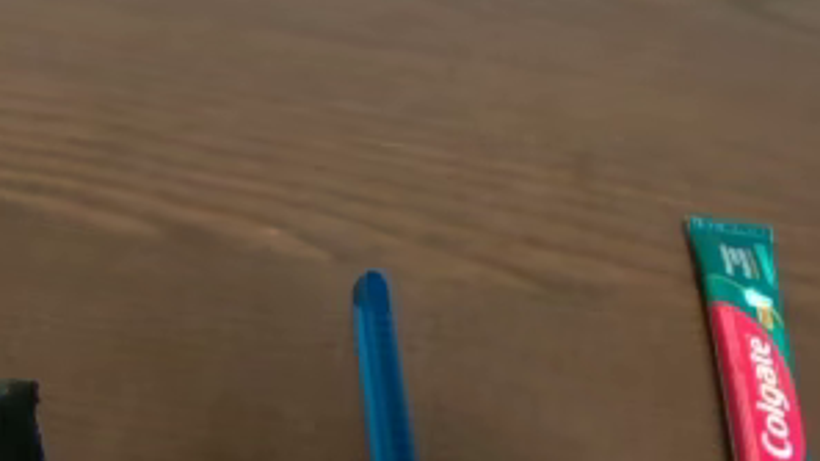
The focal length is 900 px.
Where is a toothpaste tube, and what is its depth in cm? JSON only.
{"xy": [733, 244], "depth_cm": 34.0}
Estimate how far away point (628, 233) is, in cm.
35.4
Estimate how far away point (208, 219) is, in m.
0.330
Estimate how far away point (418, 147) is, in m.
0.378
